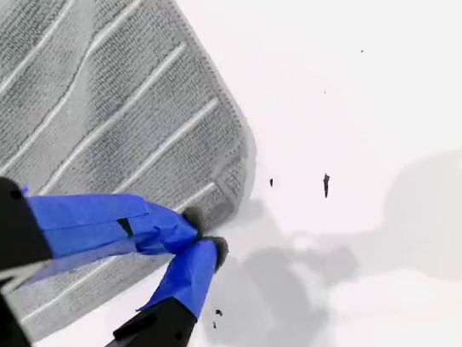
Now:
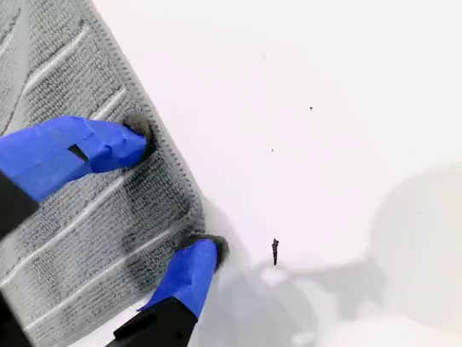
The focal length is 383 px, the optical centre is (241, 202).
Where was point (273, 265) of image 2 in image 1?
[324, 198]
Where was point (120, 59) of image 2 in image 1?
[179, 17]
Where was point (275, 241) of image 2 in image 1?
[326, 176]
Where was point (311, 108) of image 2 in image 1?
[363, 53]
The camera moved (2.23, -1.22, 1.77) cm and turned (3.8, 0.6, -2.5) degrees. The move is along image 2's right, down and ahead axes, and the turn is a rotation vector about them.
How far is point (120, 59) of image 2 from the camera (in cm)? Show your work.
Same point in image 1: (179, 17)
Lens distortion: small
With the camera's turn undone = (179, 17) rotated by (-3.8, -0.6, 2.5) degrees = (184, 45)
Shift in x = 184 - 120 = 64 px
Pixels from centre = 184 - 241 = -57 px
Depth = (focal length × move right - pixels from centre × move ahead) / shift = (383 × 2.23 - (-57) × 1.77) / 64 = (854.09 - (-100.89)) / 64 = 954.98 / 64 = 14.9 cm
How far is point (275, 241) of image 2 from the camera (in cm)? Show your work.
Same point in image 1: (326, 176)
Lens distortion: small
With the camera's turn undone = (326, 176) rotated by (-3.8, -0.6, 2.5) degrees = (322, 205)
Shift in x = 322 - 275 = 47 px
Pixels from centre = 322 - 241 = 81 px
Depth = (focal length × move right - pixels from centre × move ahead) / shift = (383 × 2.23 - 81 × 1.77) / 47 = (854.09 - 143.37) / 47 = 710.72 / 47 = 15.1 cm
